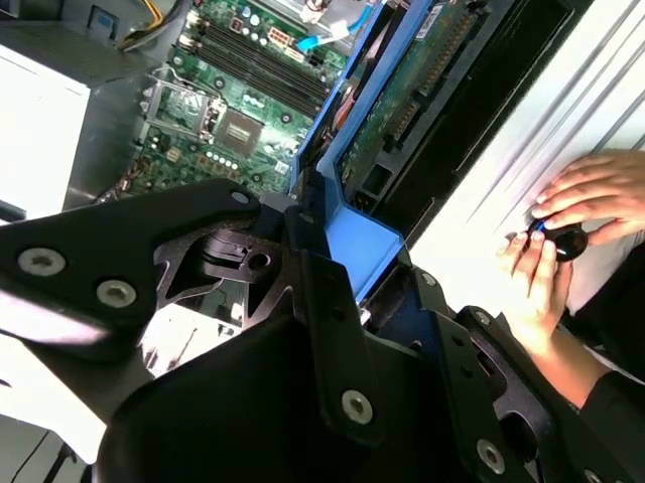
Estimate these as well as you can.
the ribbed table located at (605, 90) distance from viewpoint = 43 centimetres.
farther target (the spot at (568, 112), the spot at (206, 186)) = The spot at (568, 112).
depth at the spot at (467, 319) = 12 centimetres.
